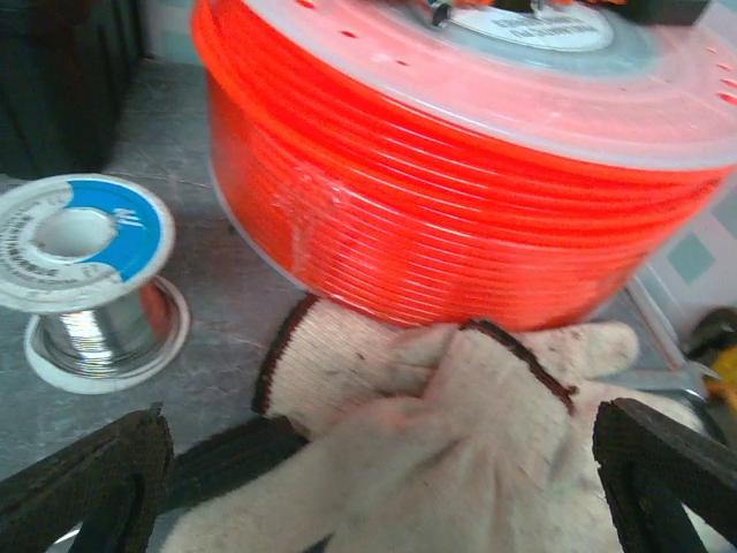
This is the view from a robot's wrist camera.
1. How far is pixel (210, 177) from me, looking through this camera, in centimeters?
27.2 cm
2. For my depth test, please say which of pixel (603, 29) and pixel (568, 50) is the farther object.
pixel (603, 29)
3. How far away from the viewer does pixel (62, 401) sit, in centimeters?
17.6 cm
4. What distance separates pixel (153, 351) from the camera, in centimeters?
19.1 cm
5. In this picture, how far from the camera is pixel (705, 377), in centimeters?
24.9 cm
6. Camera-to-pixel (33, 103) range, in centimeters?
20.6 cm
